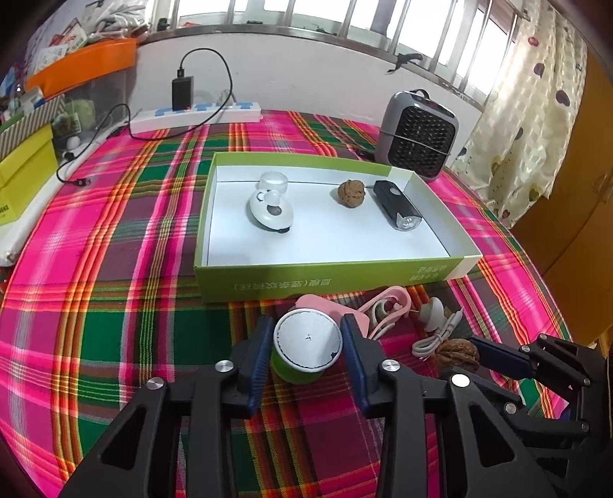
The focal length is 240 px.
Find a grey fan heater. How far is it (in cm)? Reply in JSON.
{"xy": [418, 132], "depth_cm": 26.8}
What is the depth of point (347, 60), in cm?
41.5
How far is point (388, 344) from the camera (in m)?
0.15
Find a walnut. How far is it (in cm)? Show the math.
Position in the image: (352, 194)
Opposite edges: (337, 194), (364, 194)
Apparent span = 364 - 337 = 27 px
Physical span ≈ 2.7 cm
Distance from the camera = focal length · physical span / apparent span = 240 · 2.7 / 27 = 24.0 cm
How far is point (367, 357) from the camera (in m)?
0.08
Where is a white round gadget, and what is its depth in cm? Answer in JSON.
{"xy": [307, 338], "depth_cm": 10.8}
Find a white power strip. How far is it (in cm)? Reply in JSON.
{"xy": [243, 111], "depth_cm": 35.2}
